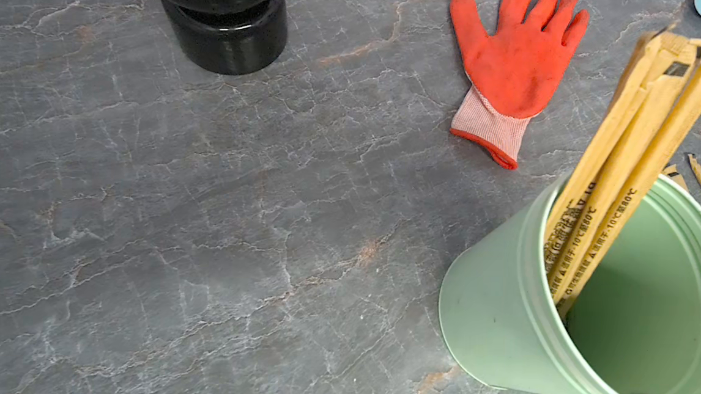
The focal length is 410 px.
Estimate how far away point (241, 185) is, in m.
0.318
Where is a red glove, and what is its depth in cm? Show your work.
Position in the image: (512, 62)
Edges: (455, 33), (558, 84)
Span in the image = √((558 - 455)² + (84 - 33)²) = 115 px
Actual span ≈ 11.1 cm
Distance = focal length · actual span / span in the image = 410 · 11.1 / 115 = 39.6 cm
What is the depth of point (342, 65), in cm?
37.5
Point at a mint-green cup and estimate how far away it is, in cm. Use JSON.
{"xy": [656, 317], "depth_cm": 23.5}
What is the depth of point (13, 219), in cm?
27.8
